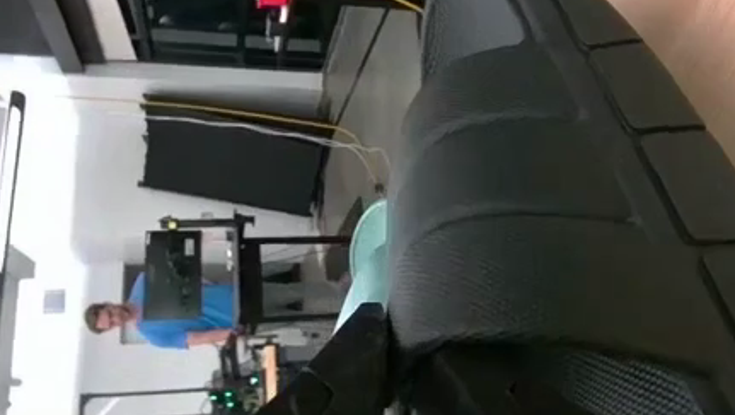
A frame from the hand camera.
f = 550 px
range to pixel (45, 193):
4.23m
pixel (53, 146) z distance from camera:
4.35m
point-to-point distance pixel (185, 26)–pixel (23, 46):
1.38m
